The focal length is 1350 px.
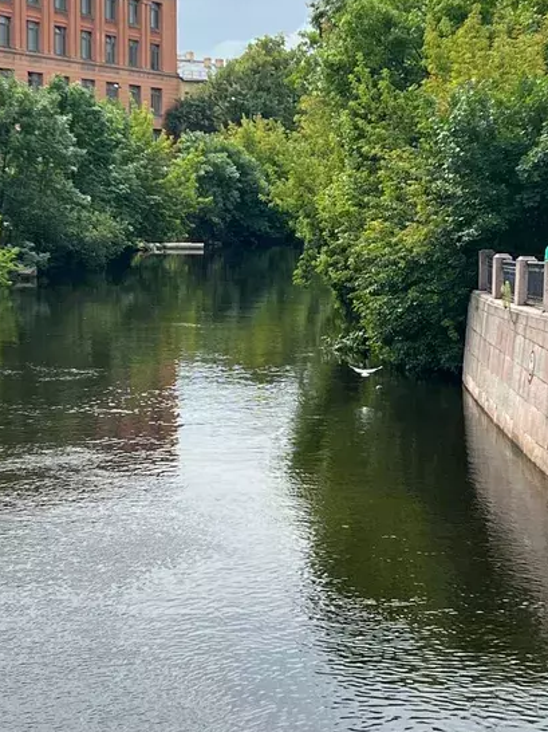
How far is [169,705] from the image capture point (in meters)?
12.1

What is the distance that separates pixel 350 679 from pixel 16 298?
42673 mm

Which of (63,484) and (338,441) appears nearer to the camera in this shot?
(63,484)

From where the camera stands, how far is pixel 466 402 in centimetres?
2833

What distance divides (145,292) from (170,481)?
3673 cm

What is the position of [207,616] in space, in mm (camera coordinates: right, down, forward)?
(-707, 2643, 14397)

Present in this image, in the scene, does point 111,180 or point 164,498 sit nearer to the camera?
point 164,498

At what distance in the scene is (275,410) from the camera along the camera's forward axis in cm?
2728

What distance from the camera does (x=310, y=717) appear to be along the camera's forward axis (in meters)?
11.8

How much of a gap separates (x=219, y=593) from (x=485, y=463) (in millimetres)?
8176

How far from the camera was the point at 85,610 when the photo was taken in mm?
14616

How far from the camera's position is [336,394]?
97.2ft

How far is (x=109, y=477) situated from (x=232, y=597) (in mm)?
6378

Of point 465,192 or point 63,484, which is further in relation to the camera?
point 465,192

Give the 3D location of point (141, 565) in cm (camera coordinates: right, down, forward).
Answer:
(-158, 237, 1621)

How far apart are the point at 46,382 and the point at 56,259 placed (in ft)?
122

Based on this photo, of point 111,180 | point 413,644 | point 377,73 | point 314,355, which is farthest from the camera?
point 111,180

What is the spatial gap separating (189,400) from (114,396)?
1714mm

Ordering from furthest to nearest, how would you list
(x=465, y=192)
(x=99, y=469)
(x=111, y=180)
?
(x=111, y=180) > (x=465, y=192) > (x=99, y=469)

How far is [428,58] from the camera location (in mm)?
40939

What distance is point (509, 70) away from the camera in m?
34.2

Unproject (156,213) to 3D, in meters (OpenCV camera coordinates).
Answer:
(-6.80, -8.77, 77.73)

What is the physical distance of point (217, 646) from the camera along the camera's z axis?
13451 millimetres
